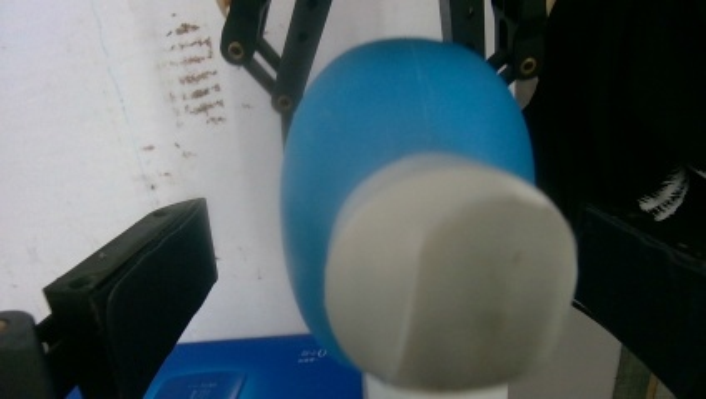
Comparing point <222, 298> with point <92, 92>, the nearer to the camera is point <92, 92>.
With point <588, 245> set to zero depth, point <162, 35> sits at 158 mm.
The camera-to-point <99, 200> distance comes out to 294 mm.
